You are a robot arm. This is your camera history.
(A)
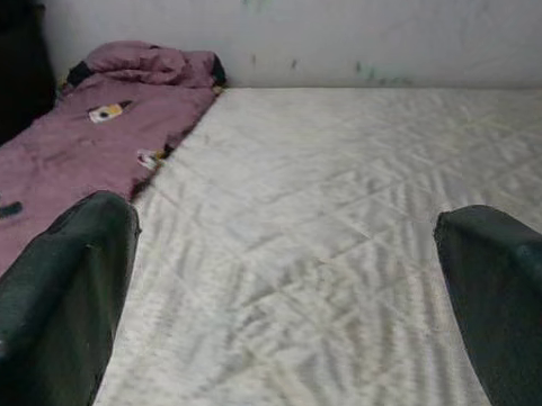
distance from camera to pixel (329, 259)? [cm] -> Approx. 70.1 centimeters.
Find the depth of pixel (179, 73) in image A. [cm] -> Approx. 128.9 centimeters.
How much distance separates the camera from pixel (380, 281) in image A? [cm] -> Approx. 65.5 centimeters.
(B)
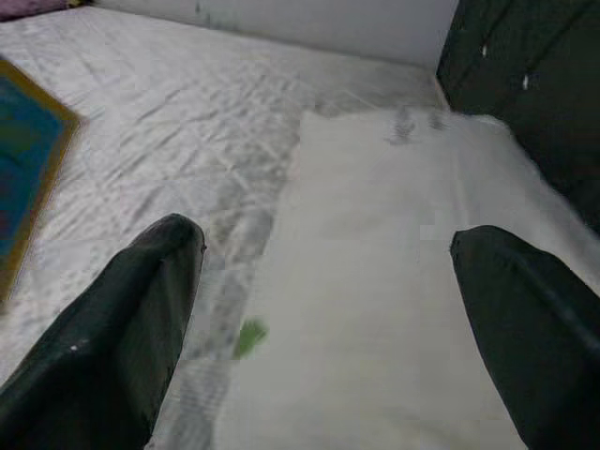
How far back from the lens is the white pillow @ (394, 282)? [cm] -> Approx. 26.5 centimeters.
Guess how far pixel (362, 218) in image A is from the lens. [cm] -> Approx. 78.5 centimeters.
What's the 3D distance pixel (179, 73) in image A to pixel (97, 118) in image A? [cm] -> Approx. 27.4 centimeters.
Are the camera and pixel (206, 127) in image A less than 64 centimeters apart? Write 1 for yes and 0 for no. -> 0
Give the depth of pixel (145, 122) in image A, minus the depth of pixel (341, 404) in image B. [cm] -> 89.8 centimeters.
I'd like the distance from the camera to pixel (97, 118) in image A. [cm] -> Approx. 115.5 centimeters.
